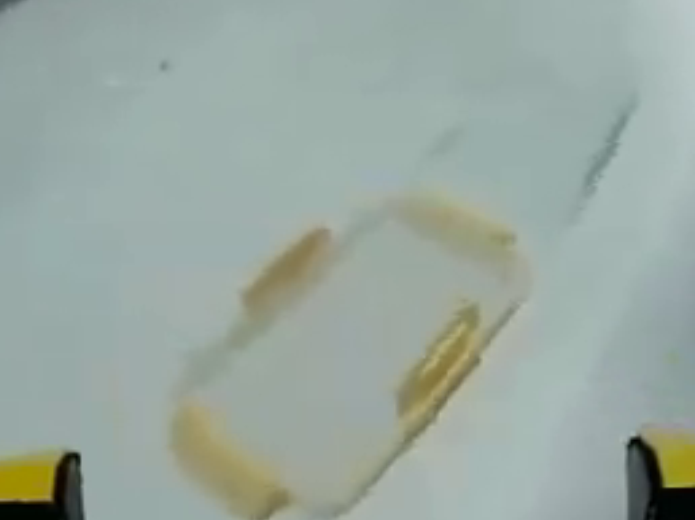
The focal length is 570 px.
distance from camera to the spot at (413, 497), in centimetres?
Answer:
23.4
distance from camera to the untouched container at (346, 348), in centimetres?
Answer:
29.3
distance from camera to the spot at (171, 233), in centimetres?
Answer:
36.9
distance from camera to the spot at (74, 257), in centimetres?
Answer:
36.4
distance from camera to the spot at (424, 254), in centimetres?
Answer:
33.0
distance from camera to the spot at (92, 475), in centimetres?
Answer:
25.3
